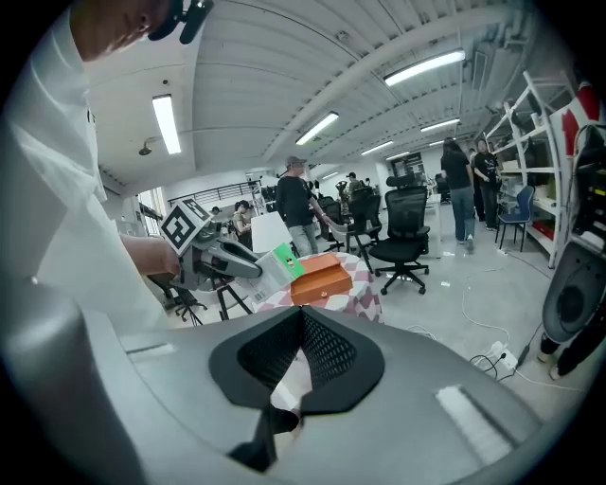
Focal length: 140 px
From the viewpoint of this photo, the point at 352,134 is three hundred fifty-eight centimetres away.
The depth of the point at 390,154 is four hundred sixty-nine centimetres.
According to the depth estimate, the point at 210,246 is twenty-two centimetres from the camera.
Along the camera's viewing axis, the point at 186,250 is nineteen centimetres out.
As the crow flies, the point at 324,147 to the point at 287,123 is two hundred centimetres.
